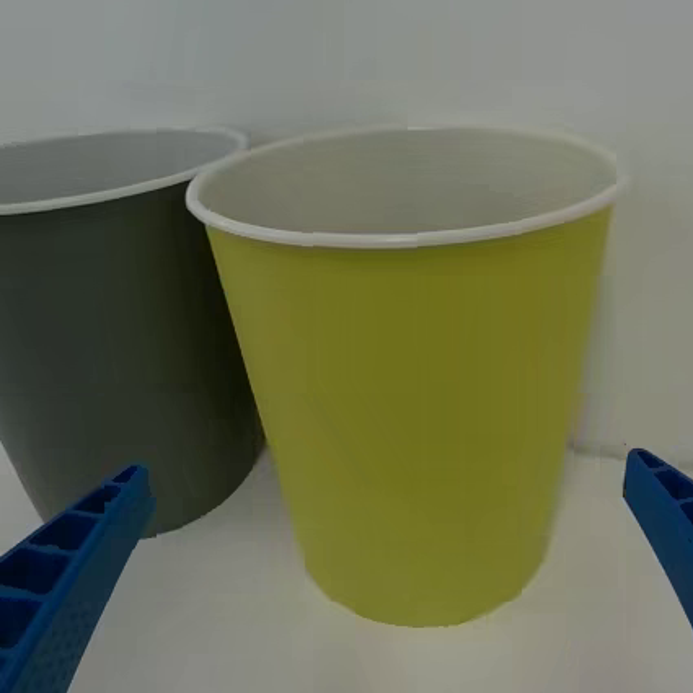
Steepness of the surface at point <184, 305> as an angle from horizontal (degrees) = 83
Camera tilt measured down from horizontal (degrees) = 29
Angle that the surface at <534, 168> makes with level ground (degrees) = 80
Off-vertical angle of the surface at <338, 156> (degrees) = 13
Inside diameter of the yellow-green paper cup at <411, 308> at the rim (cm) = 19
